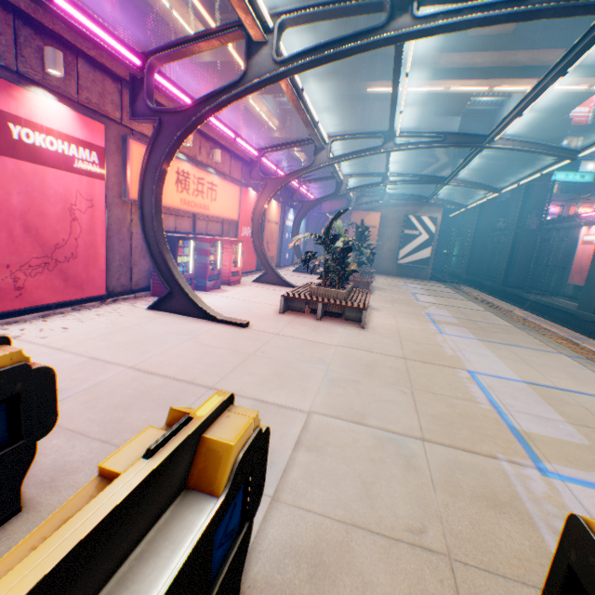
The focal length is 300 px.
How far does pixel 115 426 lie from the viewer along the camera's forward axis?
3438 millimetres

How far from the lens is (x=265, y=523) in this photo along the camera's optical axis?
8.11 ft

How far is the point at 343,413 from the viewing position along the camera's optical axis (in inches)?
166

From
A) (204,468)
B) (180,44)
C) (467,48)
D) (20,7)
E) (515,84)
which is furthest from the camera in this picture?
(515,84)

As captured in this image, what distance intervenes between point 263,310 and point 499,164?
146 feet

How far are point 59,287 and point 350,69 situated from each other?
20.4 meters

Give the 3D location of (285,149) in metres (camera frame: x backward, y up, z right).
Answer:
(-13.66, 6.81, -0.53)

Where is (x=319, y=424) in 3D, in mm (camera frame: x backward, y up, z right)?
(-3906, -1666, 287)

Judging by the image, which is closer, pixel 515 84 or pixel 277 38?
pixel 277 38

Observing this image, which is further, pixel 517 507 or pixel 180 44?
pixel 180 44

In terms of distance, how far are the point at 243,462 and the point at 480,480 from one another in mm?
3038

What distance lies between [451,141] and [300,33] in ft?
40.8

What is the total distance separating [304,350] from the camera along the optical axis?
6445 millimetres

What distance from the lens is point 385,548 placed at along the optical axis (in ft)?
7.80

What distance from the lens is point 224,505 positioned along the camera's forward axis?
1.40m

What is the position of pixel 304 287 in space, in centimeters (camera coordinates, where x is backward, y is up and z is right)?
(-1121, 37, 26)

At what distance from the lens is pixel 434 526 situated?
262cm

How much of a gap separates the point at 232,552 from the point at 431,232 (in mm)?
28244

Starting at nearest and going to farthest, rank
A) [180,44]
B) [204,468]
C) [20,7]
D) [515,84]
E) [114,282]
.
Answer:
[204,468], [20,7], [180,44], [114,282], [515,84]

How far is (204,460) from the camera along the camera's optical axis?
57.1 inches

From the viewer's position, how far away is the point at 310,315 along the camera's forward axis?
9.55 meters

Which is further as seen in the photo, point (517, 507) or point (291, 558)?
point (517, 507)

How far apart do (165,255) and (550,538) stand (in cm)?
836
